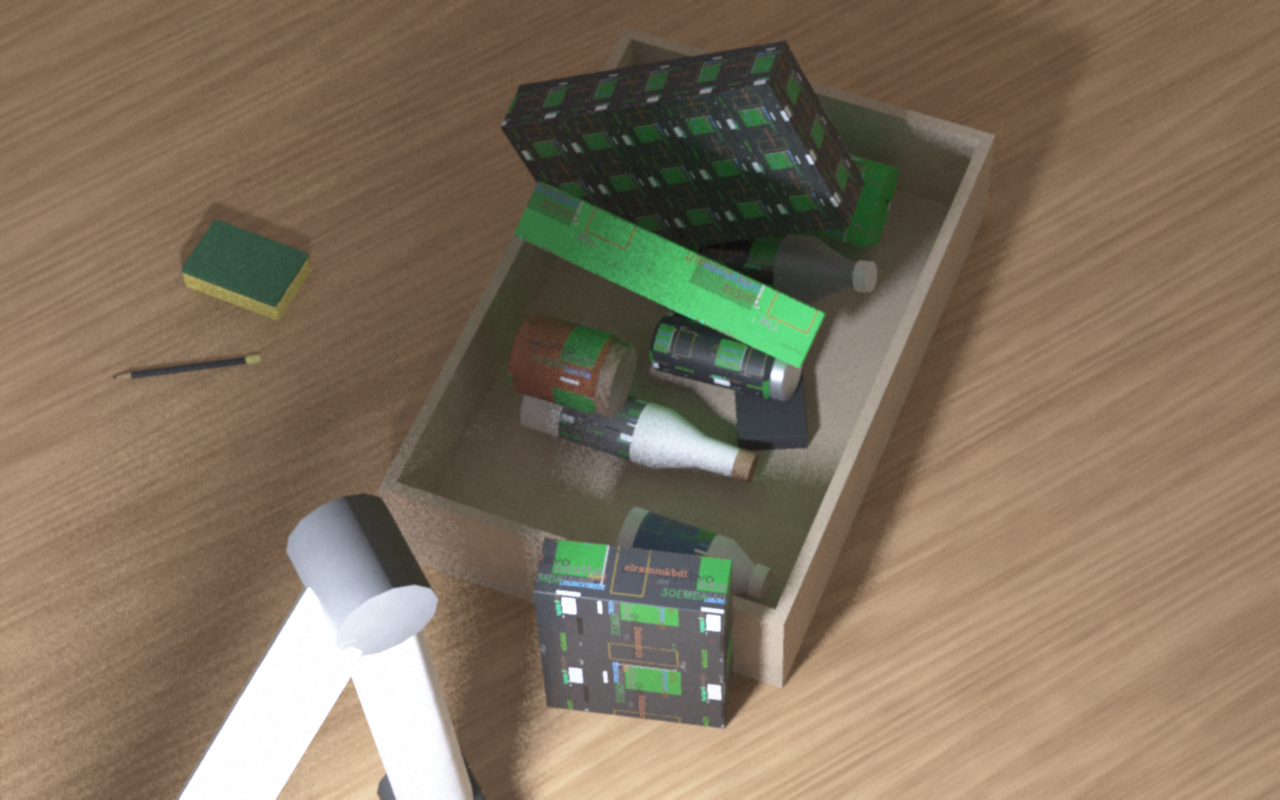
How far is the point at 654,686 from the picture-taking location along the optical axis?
2645mm

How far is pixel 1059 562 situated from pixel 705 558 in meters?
0.415

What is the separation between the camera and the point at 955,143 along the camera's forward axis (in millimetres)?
2934

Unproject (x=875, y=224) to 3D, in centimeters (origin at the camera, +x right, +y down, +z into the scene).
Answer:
(23.7, -17.6, 293.9)

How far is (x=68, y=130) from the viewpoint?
10.209 ft

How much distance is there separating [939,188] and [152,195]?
81.9 centimetres

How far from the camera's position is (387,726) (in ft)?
7.554

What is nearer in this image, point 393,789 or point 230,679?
point 393,789

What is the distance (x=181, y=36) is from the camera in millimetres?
3181

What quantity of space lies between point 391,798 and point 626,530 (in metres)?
0.382

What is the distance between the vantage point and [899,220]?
301.0 cm

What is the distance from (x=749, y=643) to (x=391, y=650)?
553mm

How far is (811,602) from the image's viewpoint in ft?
8.941

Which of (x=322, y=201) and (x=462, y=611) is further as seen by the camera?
(x=322, y=201)

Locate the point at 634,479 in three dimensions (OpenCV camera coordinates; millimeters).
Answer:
(-5, 77, 2844)

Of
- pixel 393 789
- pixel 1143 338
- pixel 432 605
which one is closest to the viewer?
pixel 432 605

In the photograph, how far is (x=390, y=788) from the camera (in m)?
2.505
